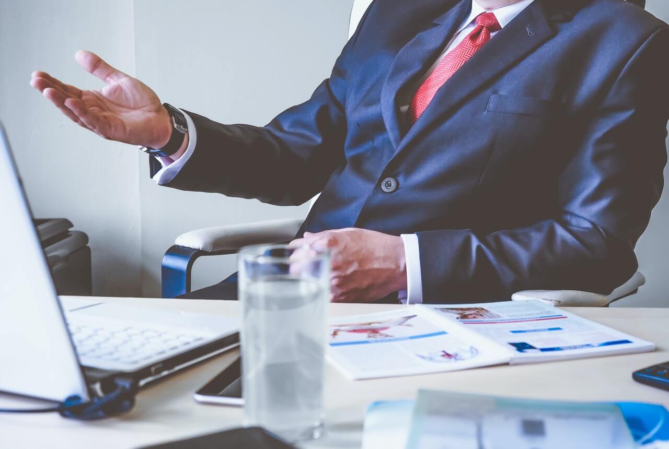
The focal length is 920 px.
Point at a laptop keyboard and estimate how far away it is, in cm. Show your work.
Location: (128, 344)
Endpoints: (74, 344), (200, 344)
Size in pixels = 200 - 74 = 126 px
True size ≈ 12.3 cm
Depth = focal length × true size / size in pixels = 920 × 12.3 / 126 = 89.8 cm
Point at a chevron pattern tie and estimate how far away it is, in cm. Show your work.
Location: (453, 62)
Endpoints: (410, 116), (494, 14)
Size in pixels = √((494 - 410)² + (116 - 14)²) = 132 px
True size ≈ 21.7 cm
Depth = focal length × true size / size in pixels = 920 × 21.7 / 132 = 151.2 cm
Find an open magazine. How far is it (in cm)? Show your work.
Location: (468, 337)
Endpoints: (331, 343), (649, 343)
Size in pixels = 649 - 331 = 318 px
True size ≈ 33.9 cm
Depth = focal length × true size / size in pixels = 920 × 33.9 / 318 = 98.1 cm
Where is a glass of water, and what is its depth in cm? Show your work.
Location: (284, 338)
Endpoints: (281, 245), (287, 439)
Size in pixels = √((287 - 281)² + (439 - 245)²) = 194 px
True size ≈ 16.1 cm
Depth = focal length × true size / size in pixels = 920 × 16.1 / 194 = 76.4 cm
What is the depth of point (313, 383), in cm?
76.2
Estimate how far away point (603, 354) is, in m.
0.953
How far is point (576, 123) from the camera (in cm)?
143.2
